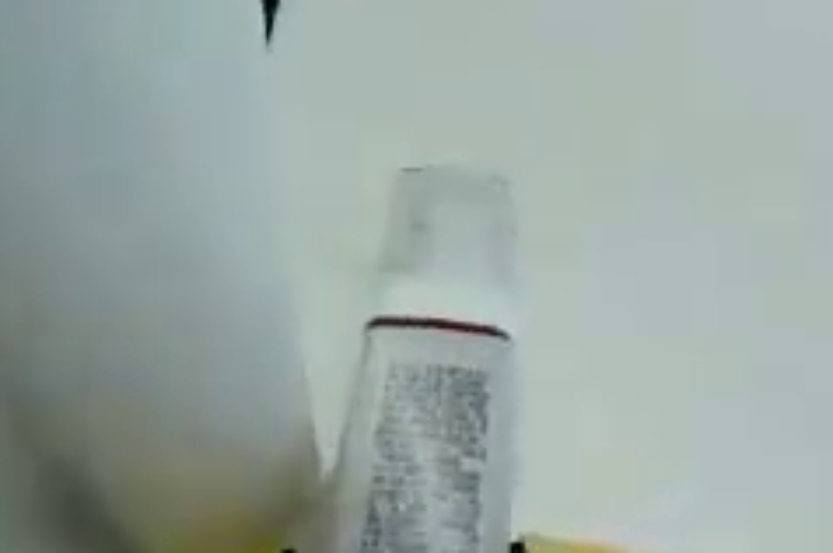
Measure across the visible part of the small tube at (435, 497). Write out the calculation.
Real span ≈ 2.6 cm
Edges: (330, 490), (508, 503)
Apparent span = √((508 − 330)² + (503 − 490)²) = 178 px
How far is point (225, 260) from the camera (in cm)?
7.7
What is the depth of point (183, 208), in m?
0.068
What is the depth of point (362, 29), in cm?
23.9
